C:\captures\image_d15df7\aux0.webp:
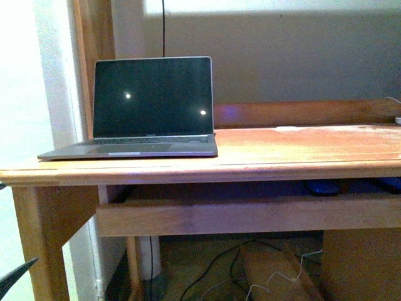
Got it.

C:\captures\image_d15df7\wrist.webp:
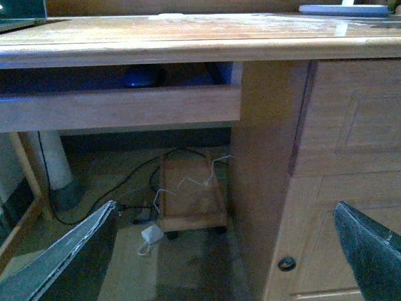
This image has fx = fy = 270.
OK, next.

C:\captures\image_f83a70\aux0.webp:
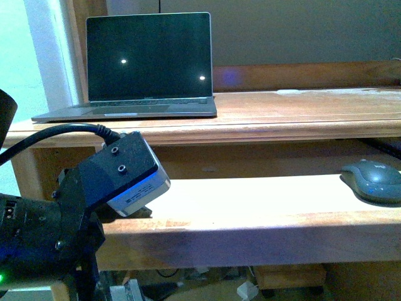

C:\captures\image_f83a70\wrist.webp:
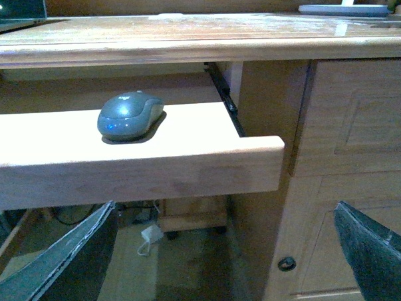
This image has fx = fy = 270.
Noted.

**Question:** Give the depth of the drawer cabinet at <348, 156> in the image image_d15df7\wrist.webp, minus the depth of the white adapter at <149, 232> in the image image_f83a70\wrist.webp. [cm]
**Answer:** -56.9

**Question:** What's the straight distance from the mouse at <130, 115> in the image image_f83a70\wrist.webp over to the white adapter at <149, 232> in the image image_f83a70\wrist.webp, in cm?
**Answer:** 84.3

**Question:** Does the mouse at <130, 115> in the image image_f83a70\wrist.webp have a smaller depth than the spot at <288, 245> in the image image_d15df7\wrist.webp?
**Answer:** yep

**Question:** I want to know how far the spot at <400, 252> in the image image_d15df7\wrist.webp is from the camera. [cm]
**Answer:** 7.2

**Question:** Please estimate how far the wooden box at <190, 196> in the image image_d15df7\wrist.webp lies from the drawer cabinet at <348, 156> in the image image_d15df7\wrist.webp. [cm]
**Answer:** 70.8

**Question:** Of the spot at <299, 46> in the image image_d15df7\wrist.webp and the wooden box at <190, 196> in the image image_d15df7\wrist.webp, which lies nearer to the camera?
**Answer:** spot at <299, 46> in the image image_d15df7\wrist.webp

